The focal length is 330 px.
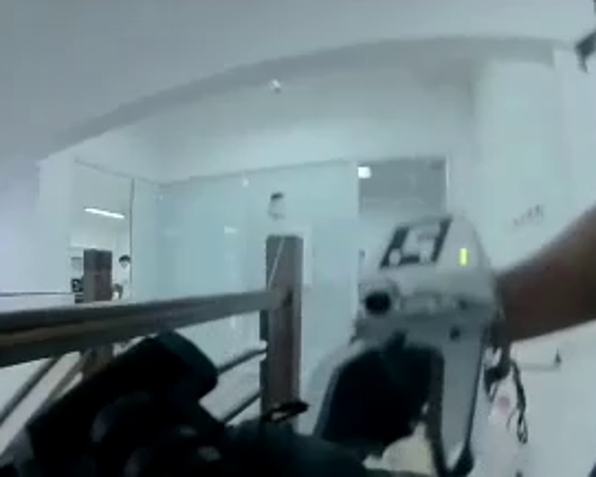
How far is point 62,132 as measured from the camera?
2.179 metres

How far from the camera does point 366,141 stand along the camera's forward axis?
11.523 ft

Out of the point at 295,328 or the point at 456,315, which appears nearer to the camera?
the point at 456,315

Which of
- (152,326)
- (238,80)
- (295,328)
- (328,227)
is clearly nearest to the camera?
(152,326)

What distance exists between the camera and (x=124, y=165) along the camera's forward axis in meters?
3.737

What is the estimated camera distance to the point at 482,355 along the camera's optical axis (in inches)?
6.27

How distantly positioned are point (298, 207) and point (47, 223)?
102.01 inches

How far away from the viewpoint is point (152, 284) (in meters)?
4.036

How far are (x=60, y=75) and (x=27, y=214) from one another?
1.403 m

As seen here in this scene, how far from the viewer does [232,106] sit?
3908 mm

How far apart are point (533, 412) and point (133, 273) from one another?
159.38 inches

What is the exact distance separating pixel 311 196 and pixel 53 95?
102.10 inches

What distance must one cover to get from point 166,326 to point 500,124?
2709mm

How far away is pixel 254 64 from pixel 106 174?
2.726 meters

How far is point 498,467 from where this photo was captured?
1290 millimetres

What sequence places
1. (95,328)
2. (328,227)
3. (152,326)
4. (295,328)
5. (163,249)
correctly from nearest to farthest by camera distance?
(95,328) < (152,326) < (295,328) < (328,227) < (163,249)

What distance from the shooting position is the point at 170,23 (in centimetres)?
193.4

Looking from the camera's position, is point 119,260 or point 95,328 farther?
point 119,260

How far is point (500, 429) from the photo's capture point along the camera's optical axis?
4.374ft

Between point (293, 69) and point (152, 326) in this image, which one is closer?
point (152, 326)

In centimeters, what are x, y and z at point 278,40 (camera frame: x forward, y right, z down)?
(167.5, -8.6, -103.7)

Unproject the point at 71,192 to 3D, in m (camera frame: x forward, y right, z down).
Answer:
(3.068, -2.330, -0.579)

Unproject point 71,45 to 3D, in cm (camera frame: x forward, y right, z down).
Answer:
(225.2, -174.5, -166.2)
